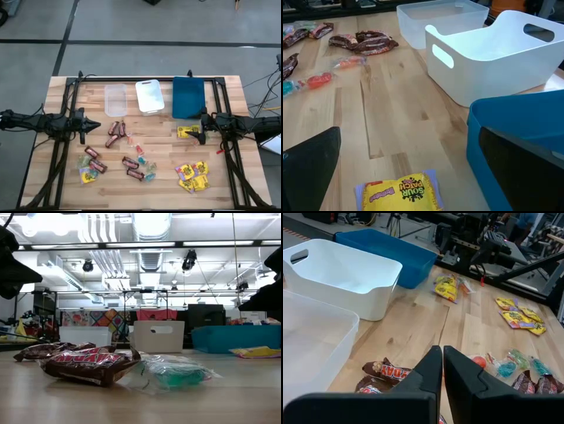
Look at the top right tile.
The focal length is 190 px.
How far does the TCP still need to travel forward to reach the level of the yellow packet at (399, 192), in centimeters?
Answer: 4.1 cm
